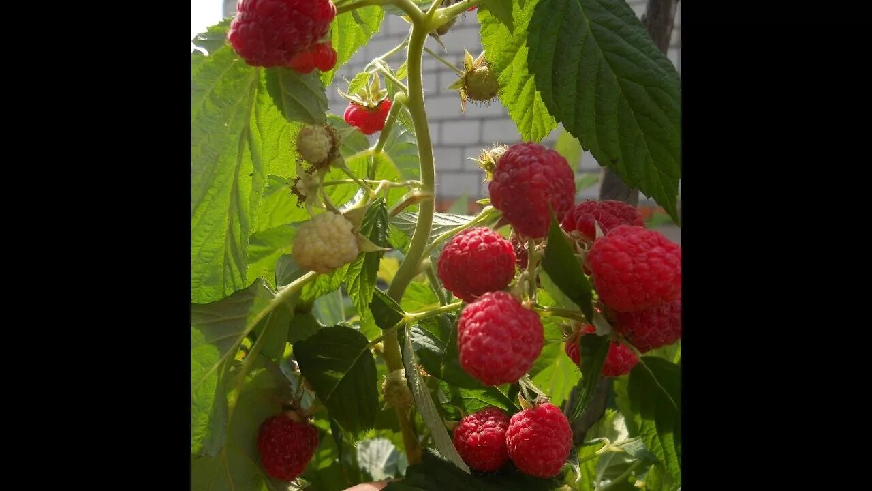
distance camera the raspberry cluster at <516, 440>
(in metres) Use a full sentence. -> In this image, the depth of the raspberry cluster at <516, 440> is roughly 0.308 m.
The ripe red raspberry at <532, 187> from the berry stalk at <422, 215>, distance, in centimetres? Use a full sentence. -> Measured in 3D, the distance from the ripe red raspberry at <532, 187> to the berry stalk at <422, 215> is 5.7 cm.
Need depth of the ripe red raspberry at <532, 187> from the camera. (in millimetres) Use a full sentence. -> In this image, the depth of the ripe red raspberry at <532, 187> is roughly 271 mm.
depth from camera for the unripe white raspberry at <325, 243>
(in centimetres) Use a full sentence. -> The camera is separated from the unripe white raspberry at <325, 243> by 28.8 cm.
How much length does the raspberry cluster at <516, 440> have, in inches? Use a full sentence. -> The physical length of the raspberry cluster at <516, 440> comes to roughly 1.2 in.
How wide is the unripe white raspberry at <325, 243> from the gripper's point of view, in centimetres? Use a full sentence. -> The real width of the unripe white raspberry at <325, 243> is roughly 1.6 cm.
